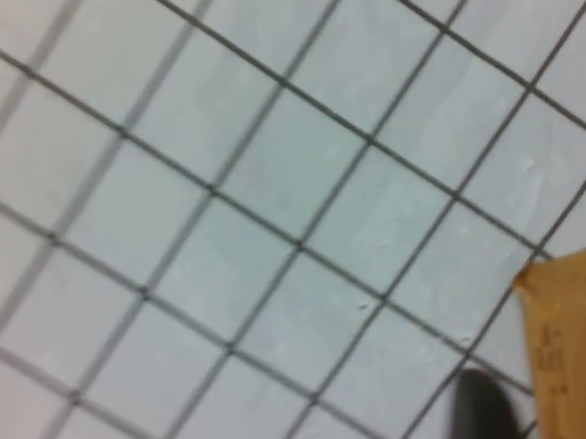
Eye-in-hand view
Q1. Estimate the camera's range to the point at 355,72.
[a] 521mm
[b] 248mm
A1. [b] 248mm

Q2. Tell me the distance from the viewpoint to the point at 270,83.
[a] 444mm
[b] 1436mm
[c] 798mm
[d] 247mm
A2. [d] 247mm

Q3. is the point at 379,9 closer than 100mm to the camera
[a] Yes
[b] No
A3. [b] No

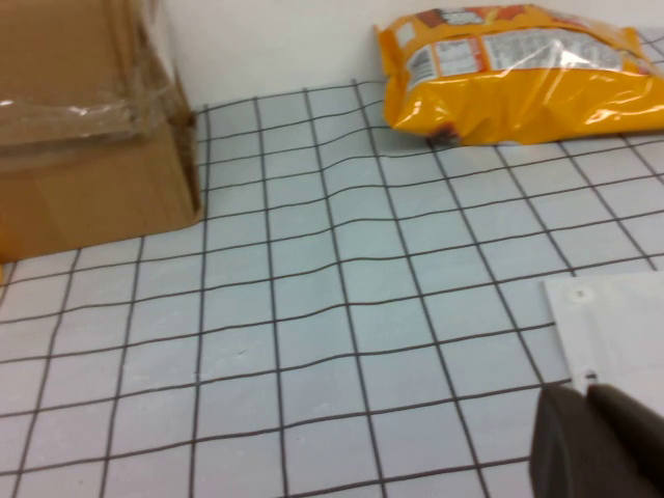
Q4. Estimate the camera's range to the orange snack bag at 519,67.
[a] 122mm
[b] 187mm
[c] 285mm
[d] 436mm
A4. [d] 436mm

Q5. Tell me the distance from the viewpoint to the point at 462,449.
[a] 300mm
[b] 169mm
[c] 535mm
[d] 95mm
A5. [a] 300mm

Q6. is the point at 460,49 closer than 940mm to the camera
[a] No
[b] Yes
A6. [b] Yes

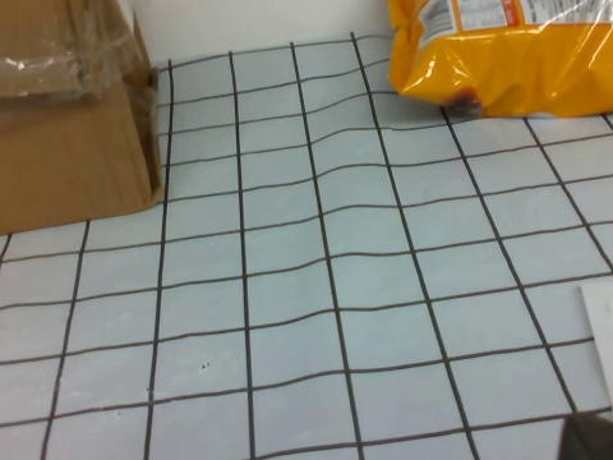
Q7. Estimate the camera's range to the point at 378,68.
[a] 326mm
[b] 534mm
[c] 874mm
A7. [b] 534mm

Q8. Tell me the distance from the viewpoint to the point at 401,199.
[a] 202mm
[b] 429mm
A8. [b] 429mm

Q9. is the point at 300,201 closer than 180mm to the camera
[a] No
[b] Yes
A9. [a] No

